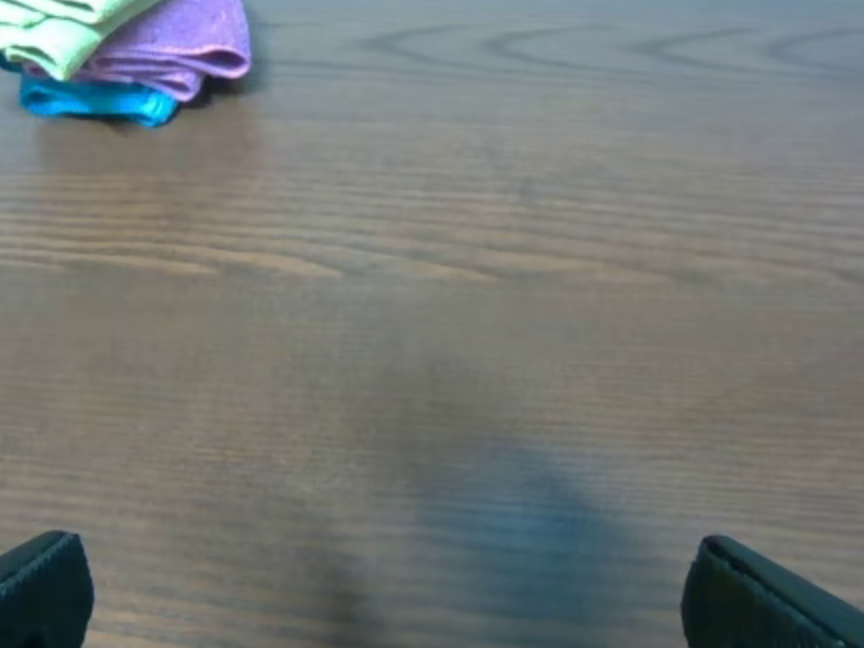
From what the wrist cam shows, up or down to be dead-on the cloth at 183,45?
The gripper should go up.
sideways move needed to align with the cloth at 183,45? Round it.
12 centimeters to the left, roughly.
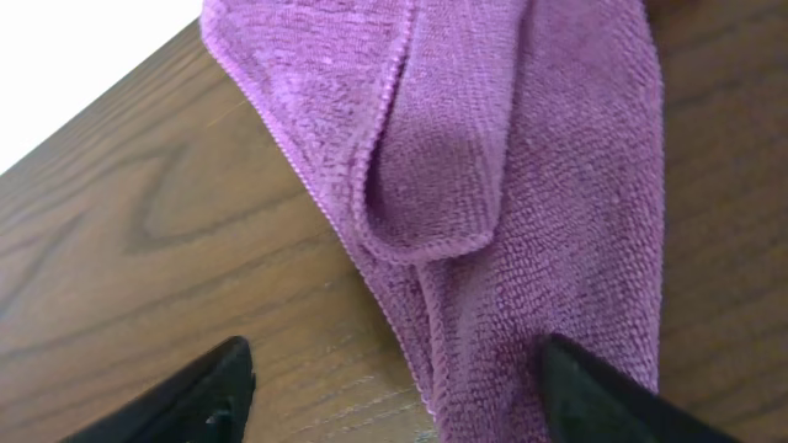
From what the wrist cam shows, up or down to be dead-on the cloth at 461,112?
The gripper should go up.
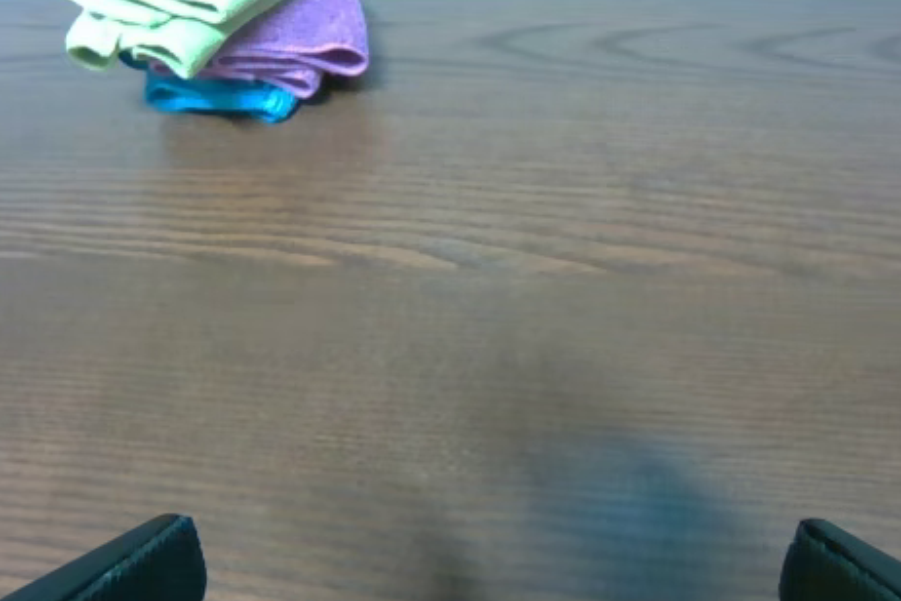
From what the wrist cam shows, up or down to be dead-on the lime-green cloth at 162,16?
The gripper should go up.
